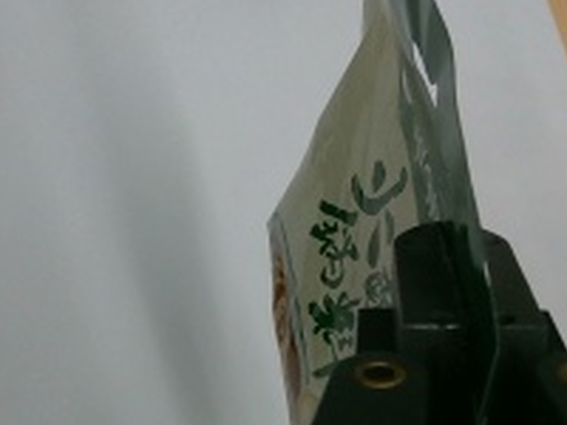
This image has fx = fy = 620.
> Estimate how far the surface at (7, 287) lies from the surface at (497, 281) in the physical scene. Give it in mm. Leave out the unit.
307
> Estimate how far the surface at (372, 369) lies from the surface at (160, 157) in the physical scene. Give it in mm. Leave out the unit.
310
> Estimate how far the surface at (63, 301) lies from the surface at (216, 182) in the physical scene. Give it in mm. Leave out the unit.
102
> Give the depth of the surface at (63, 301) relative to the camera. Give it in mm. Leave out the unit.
343
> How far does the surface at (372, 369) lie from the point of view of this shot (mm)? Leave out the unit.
72
